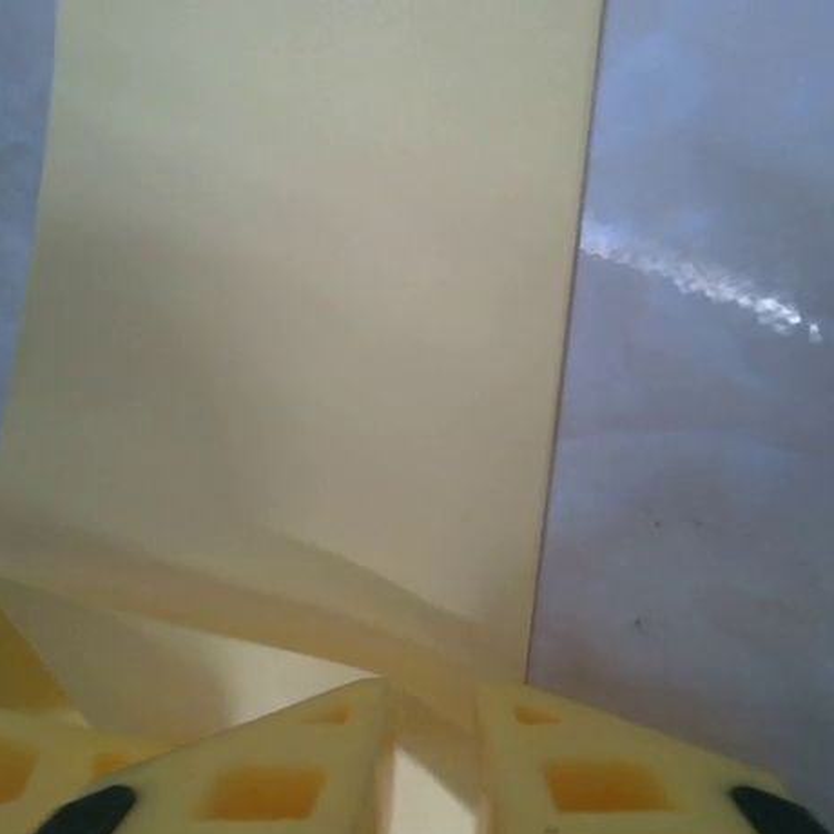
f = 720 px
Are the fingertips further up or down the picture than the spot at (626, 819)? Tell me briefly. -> The fingertips are further up in the picture.
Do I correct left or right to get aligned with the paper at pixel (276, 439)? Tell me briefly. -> Left.
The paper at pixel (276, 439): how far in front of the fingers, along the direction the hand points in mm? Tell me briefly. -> Roughly 33 millimeters.
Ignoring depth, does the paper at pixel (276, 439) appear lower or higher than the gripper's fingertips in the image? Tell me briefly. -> In the image, the paper at pixel (276, 439) appears higher than the gripper's fingertips.
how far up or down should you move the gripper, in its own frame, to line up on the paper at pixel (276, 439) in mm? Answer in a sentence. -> You need 24 millimeters up.
